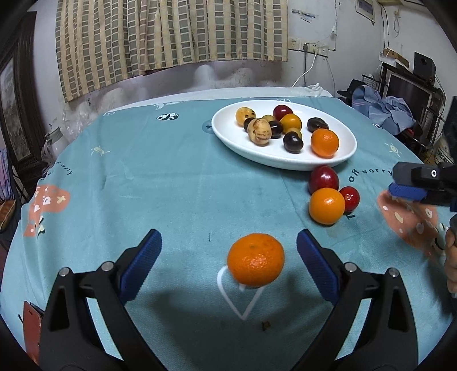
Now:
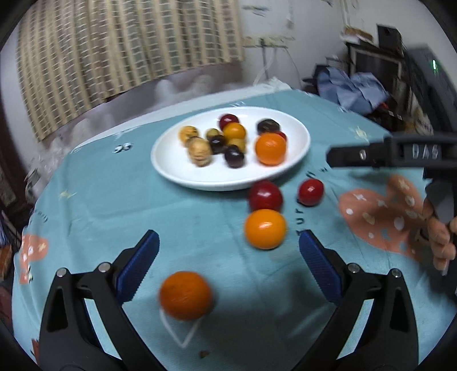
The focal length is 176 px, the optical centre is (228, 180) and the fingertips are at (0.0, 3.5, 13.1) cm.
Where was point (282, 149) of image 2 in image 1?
[336, 144]
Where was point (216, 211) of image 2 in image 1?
[278, 186]
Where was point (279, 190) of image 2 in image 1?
[337, 177]
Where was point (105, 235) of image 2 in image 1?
[150, 193]
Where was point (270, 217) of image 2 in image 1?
[335, 195]
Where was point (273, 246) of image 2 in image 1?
[332, 222]
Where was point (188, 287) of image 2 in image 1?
[268, 248]
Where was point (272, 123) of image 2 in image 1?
[322, 123]
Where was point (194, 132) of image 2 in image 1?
[253, 114]
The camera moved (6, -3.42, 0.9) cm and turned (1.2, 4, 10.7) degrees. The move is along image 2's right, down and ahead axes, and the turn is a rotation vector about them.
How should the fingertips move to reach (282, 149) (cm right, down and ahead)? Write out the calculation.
Same point in image 1: (336, 144)
Lens distortion: too large to triangulate
Depth ≈ 22.3 cm
Right of the camera ≈ 7.1 cm
Down from the camera ≈ -4.2 cm
From the fingertips = (right, down, depth) - fingertips = (7.1, -4.2, 22.3) - (0.0, 3.5, 13.1) = (7.1, -7.7, 9.2) cm
Would closing now pinch that exact spot? no
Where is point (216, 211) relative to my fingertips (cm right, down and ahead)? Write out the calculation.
Same point in image 1: (278, 186)
Lens distortion: small
Corrected for the turn = (278, 186) rotated by (-1.2, -4, -10.7) degrees = (266, 181)
Parallax in x = 266 - 216 = 50 px
Pixels from centre = 266 - 228 = 38 px
Depth = (focal length × move right - pixels from centre × move ahead) / parallax = (176 × 6 - 38 × 0.9) / 50 = (1056 - 34.2) / 50 = 1021.8 / 50 = 20.4 cm
Right of the camera = (x - centre x) × depth / focal length = (216 - 228) × 20.4 / 176 = -1.4 cm
Down from the camera = (y - centre y) × depth / focal length = (211 - 180) × 20.4 / 176 = 3.6 cm
From the fingertips = (right, down, depth) - fingertips = (-1.4, 3.6, 20.4) - (0.0, 3.5, 13.1) = (-1.4, 0.1, 7.3) cm
Would closing now pinch that exact spot? no
